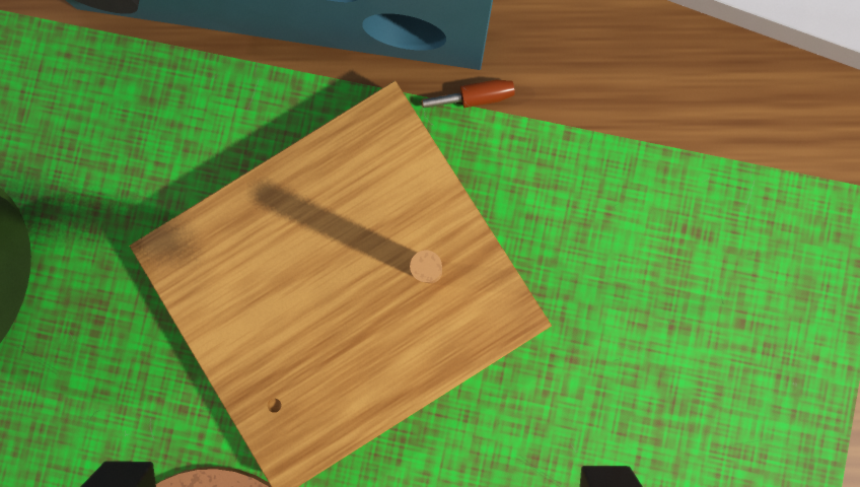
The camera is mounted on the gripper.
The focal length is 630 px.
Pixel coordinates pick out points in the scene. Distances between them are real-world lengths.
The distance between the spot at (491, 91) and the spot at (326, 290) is 110 millimeters.
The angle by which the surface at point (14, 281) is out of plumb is 0°.
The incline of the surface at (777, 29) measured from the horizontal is 90°.
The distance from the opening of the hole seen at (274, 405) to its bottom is 3 millimeters.
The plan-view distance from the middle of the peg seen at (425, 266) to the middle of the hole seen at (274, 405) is 82 millimeters.
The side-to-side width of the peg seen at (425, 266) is 9 millimeters.
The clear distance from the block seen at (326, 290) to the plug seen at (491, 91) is 6 millimeters.
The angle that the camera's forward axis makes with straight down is 4°.
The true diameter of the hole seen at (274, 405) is 6 millimeters.
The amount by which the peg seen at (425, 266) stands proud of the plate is 67 millimeters.
